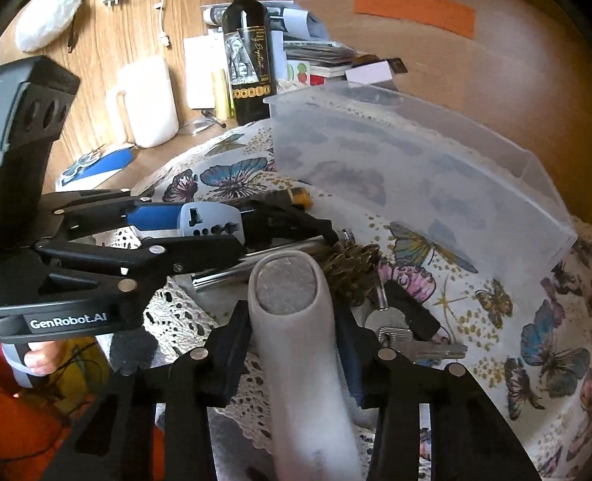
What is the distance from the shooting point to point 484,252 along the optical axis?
0.134 metres

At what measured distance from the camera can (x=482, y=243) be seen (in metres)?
0.132

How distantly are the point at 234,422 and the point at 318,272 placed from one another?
8.1 centimetres

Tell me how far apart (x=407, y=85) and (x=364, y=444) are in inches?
18.07

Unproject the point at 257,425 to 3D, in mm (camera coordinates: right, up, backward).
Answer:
(-17, -83, -83)

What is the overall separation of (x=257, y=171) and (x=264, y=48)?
0.209 meters

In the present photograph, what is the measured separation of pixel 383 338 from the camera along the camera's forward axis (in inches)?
4.41

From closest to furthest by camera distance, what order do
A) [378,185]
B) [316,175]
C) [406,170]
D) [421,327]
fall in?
[421,327]
[406,170]
[378,185]
[316,175]

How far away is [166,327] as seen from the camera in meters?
0.116

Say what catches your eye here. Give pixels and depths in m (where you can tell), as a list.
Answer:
- brown pine cone (351, 273): 0.123 m
- metal rod (257, 261)
- white jug (149, 101): 0.270 m

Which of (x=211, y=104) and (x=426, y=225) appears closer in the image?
(x=426, y=225)

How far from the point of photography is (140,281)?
3.00 inches

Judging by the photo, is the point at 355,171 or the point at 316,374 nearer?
the point at 316,374

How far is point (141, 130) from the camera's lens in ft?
0.961

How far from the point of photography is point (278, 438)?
73 millimetres

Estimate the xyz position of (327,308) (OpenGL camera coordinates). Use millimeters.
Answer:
(14, -29, -100)

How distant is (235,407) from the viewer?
0.089m

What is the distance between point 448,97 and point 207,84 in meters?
0.416
